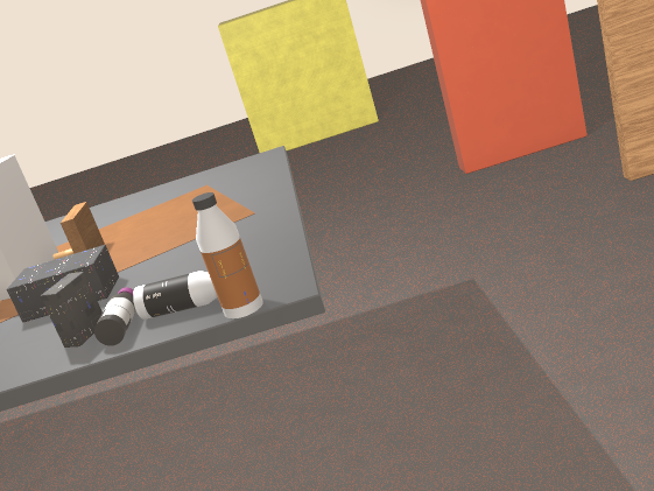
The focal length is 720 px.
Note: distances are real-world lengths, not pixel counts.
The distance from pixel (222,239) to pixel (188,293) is 12.9 cm.
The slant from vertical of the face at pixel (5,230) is 0 deg.
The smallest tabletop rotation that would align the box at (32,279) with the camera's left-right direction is 3 deg.
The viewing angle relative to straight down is 69 deg.
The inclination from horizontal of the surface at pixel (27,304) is 90 deg.
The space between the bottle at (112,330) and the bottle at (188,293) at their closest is 1.2 cm.
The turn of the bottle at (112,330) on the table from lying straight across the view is 87 deg.
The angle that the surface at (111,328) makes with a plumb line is 0 deg.
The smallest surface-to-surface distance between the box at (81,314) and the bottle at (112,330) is 1.6 cm.
